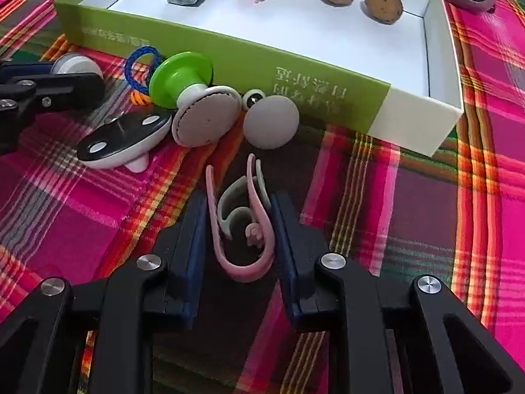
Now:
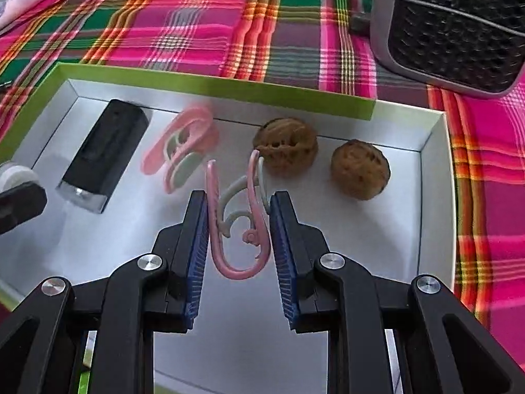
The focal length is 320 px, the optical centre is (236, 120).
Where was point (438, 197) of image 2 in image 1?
[435, 19]
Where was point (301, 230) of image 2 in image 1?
on the gripper
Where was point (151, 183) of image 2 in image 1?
out of view
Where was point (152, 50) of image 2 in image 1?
out of view
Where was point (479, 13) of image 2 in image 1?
out of view
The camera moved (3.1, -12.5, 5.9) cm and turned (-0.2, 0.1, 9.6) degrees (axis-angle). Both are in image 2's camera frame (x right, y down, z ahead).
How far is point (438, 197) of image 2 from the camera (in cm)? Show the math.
In image 1: (435, 19)
Lens distortion: too large to triangulate
Estimated depth ≈ 11.9 cm
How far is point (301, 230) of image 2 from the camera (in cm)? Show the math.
In image 1: it moves with the camera, so can't triangulate
Estimated depth ≈ 9.4 cm
